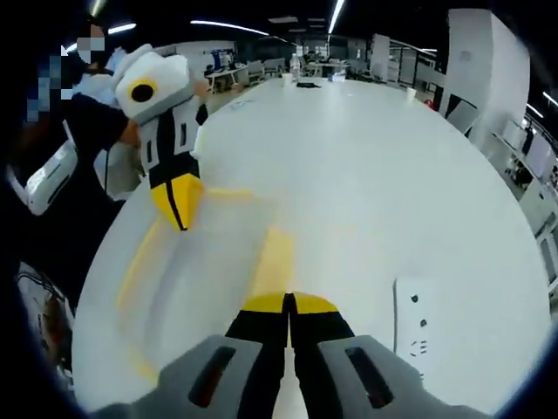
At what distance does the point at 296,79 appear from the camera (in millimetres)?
990

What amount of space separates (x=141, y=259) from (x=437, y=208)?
527mm

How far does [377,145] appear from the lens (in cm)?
40.0

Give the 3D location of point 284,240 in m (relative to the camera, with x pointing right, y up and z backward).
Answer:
(-0.006, -0.037, -0.242)

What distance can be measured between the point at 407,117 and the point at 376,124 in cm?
26.5

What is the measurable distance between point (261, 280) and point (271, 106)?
2.245 ft

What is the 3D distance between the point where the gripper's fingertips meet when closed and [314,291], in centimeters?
7.6

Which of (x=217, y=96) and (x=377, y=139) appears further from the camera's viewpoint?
(x=217, y=96)

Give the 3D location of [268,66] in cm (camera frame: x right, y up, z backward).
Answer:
(-68.2, 466.6, -448.4)

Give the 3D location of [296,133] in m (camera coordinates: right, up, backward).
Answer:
(0.020, 0.206, -0.450)

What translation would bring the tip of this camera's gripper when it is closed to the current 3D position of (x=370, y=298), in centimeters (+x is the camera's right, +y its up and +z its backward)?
(8.1, -4.2, -5.2)

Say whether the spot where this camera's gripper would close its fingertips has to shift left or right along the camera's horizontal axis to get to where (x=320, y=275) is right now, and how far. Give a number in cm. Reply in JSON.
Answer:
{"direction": "right", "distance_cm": 2.5}

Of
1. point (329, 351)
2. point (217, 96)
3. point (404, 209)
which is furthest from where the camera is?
point (217, 96)

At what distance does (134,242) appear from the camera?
252 mm

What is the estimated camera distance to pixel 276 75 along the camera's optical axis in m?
4.68

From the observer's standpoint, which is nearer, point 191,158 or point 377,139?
point 191,158

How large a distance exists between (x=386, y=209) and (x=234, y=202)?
0.814 feet

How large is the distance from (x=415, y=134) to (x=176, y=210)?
0.66 meters

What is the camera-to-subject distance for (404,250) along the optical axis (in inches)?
8.41

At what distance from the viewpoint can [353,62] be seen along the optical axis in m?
4.24

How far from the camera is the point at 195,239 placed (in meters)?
0.25

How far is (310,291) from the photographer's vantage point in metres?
0.19

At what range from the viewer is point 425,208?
0.850 ft

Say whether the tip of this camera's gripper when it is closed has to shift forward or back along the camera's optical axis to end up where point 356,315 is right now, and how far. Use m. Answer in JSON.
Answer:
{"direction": "forward", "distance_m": 0.041}

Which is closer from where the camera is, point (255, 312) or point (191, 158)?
point (255, 312)

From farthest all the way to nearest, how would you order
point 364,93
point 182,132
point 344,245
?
point 364,93 → point 344,245 → point 182,132

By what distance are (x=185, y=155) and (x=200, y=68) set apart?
20.018 ft
